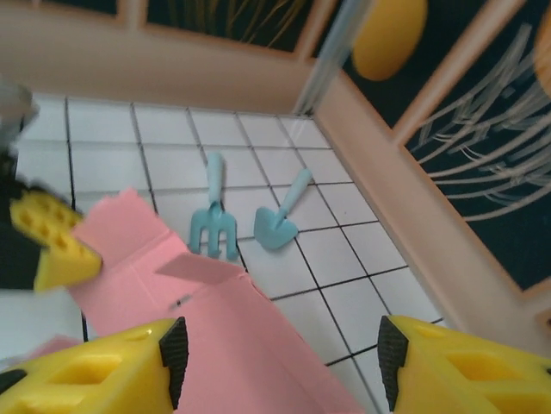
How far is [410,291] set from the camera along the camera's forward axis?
55.9 centimetres

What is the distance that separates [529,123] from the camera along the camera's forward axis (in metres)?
0.462

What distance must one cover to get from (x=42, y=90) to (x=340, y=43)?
1.899 ft

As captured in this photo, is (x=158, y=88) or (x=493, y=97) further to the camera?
(x=158, y=88)

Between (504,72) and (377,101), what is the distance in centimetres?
23.5

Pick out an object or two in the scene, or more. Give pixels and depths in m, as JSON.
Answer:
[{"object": "pink sheet", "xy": [215, 344], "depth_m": 0.236}]

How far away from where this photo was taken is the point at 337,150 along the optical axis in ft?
2.478

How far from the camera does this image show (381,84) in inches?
26.46

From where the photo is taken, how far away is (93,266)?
0.230m

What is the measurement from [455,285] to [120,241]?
21.16 inches

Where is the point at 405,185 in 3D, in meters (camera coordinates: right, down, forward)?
(0.246, -0.048, 0.639)

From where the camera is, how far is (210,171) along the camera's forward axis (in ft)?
1.785

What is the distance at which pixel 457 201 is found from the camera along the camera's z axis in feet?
1.821

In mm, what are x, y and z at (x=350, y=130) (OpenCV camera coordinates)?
(167, -176, 750)

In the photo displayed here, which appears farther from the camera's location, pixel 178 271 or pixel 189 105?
pixel 189 105

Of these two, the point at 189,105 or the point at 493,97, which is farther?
the point at 189,105

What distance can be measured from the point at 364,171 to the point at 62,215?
0.603 meters

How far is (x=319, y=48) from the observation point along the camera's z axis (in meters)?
0.749
